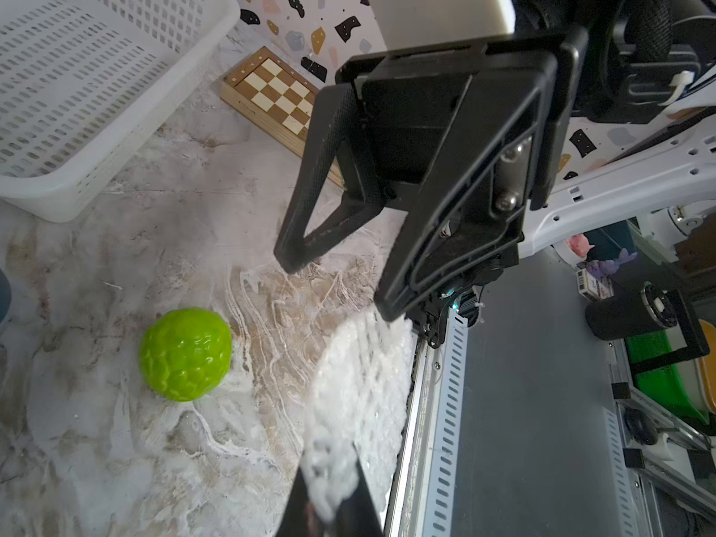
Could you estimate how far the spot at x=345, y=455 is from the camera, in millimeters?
~77 mm

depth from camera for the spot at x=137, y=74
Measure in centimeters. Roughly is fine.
~37 cm

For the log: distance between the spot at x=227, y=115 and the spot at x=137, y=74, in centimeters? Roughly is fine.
~11 cm

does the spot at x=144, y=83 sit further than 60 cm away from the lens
no

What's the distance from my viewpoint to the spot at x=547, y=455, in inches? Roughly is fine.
~19 in

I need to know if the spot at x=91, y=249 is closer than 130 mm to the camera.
no

